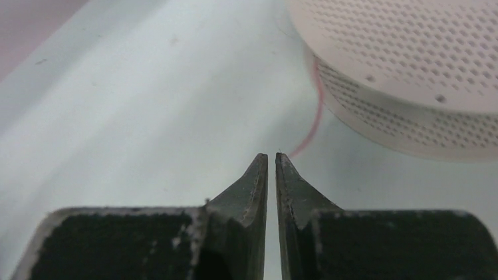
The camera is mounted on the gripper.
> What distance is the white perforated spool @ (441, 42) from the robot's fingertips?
9.7 centimetres
